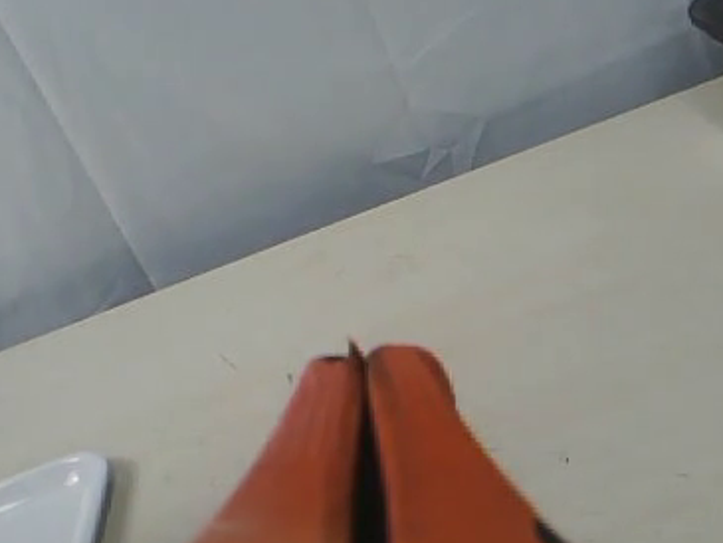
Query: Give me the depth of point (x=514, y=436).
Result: 45.6 centimetres from the camera.
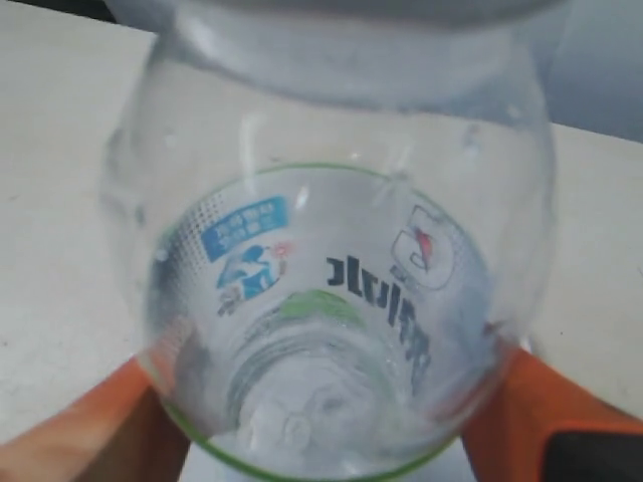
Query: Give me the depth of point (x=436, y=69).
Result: 41.5 centimetres from the camera.
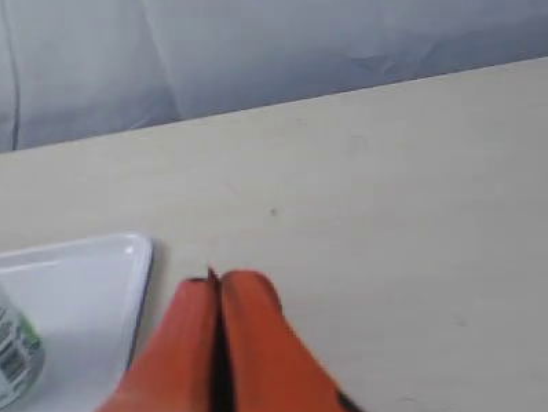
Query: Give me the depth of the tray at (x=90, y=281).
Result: 55.5 centimetres from the camera.
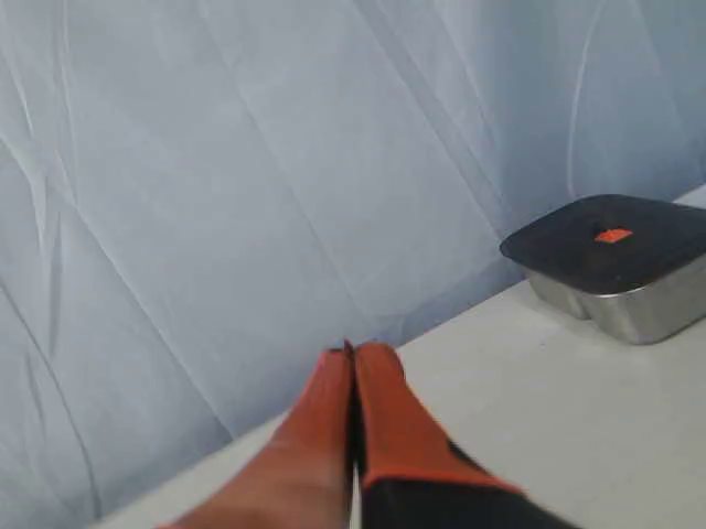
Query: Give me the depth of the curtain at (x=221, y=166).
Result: 68.9 centimetres from the camera.
